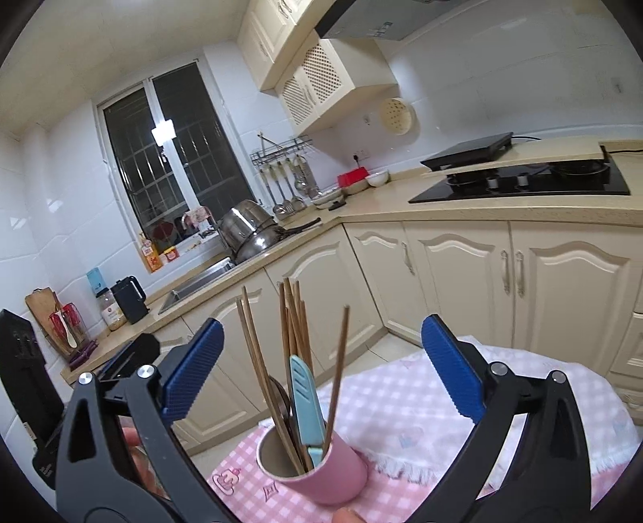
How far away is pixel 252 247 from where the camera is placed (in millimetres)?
1185

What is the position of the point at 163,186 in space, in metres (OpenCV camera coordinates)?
(-1.058, -0.406, 1.356)

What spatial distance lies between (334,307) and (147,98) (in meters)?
1.899

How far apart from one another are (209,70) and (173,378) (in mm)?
2008

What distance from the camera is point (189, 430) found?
0.884 m

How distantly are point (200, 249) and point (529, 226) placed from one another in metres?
1.604

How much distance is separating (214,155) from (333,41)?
1.056m

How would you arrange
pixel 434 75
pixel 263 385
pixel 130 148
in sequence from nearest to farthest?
pixel 263 385
pixel 434 75
pixel 130 148

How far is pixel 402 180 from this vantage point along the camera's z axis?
4.487 ft

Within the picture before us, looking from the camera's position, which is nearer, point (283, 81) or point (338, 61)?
point (338, 61)

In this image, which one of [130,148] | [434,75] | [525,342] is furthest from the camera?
[130,148]

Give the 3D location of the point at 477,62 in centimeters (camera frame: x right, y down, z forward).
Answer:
(64.8, -78.2, 67.0)

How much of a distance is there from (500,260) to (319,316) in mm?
856

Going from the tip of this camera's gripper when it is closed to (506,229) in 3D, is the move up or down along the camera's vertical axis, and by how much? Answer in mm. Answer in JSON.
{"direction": "up", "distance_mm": 84}

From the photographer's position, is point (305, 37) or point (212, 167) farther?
point (212, 167)

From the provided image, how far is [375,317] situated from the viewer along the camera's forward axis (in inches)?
53.06

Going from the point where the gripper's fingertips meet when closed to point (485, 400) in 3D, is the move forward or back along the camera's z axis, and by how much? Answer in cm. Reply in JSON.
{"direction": "back", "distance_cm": 7.2}

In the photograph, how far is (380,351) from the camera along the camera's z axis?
1.292 meters

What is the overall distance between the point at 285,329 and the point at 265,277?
0.864m

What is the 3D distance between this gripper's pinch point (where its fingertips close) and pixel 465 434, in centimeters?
23.8

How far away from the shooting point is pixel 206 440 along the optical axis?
93.8 centimetres

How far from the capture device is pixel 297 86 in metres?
1.302

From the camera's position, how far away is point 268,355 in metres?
1.073

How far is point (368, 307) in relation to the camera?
131.6cm

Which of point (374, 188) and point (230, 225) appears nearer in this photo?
point (230, 225)

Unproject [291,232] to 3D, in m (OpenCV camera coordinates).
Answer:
(-0.156, -0.077, 1.194)

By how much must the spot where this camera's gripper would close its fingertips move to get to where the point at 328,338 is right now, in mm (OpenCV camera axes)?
(24, 427, 1085)
